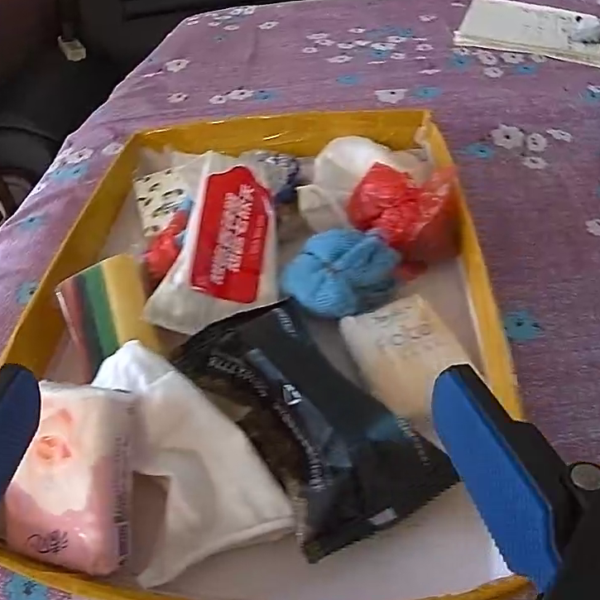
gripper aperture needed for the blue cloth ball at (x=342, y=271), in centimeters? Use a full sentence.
To fit around the blue cloth ball at (x=342, y=271), the fingers should spread 6.0 centimeters.

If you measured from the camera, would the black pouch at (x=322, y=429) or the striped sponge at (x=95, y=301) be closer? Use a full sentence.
Between the black pouch at (x=322, y=429) and the striped sponge at (x=95, y=301), the one that comes first in depth is the black pouch.

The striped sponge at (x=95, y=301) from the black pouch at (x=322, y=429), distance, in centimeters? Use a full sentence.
Measured in 3D, the distance from the striped sponge at (x=95, y=301) to the black pouch at (x=322, y=429) is 14.0 centimeters.

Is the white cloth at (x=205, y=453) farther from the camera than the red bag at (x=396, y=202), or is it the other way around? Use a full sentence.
In this photo, of the white cloth at (x=205, y=453) and the red bag at (x=396, y=202), the more distant one is the red bag.

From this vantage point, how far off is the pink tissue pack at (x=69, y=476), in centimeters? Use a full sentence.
Along the camera's viewing axis, the pink tissue pack at (x=69, y=476) is 17.4 centimeters out.

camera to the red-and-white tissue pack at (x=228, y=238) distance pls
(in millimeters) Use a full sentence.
From the viewpoint of this photo, the red-and-white tissue pack at (x=228, y=238) is 275 millimeters away.

